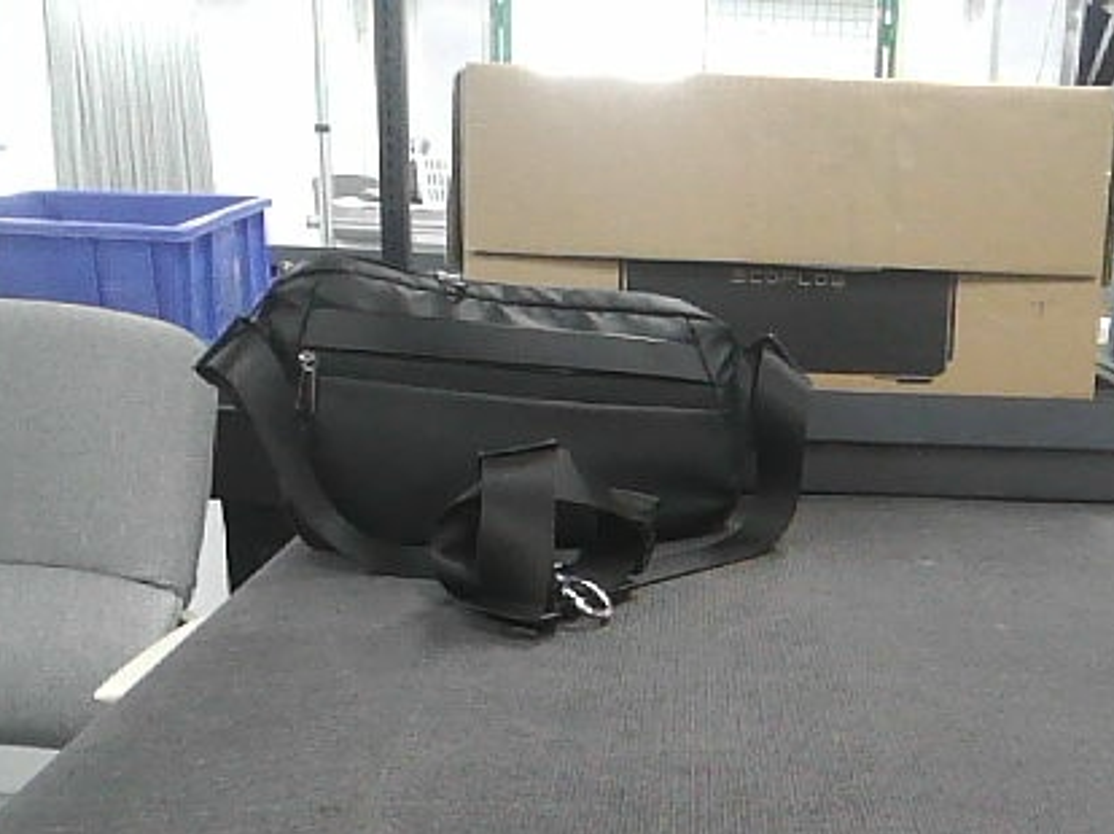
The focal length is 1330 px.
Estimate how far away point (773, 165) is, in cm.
90.7
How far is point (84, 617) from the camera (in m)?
1.170
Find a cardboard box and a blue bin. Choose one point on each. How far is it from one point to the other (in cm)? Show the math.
Cardboard box: pixel (910, 227), depth ≈ 91.8 cm
Blue bin: pixel (181, 256), depth ≈ 144.3 cm
Difference across the image ≈ 71.7 cm
Depth difference = 144.3 - 91.8 = 52.5 cm
Straight-line distance = sqrt(difference across the image^2 + depth difference^2) = sqrt(71.7^2 + 52.5^2) = 88.9 cm
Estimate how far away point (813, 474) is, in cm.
94.4
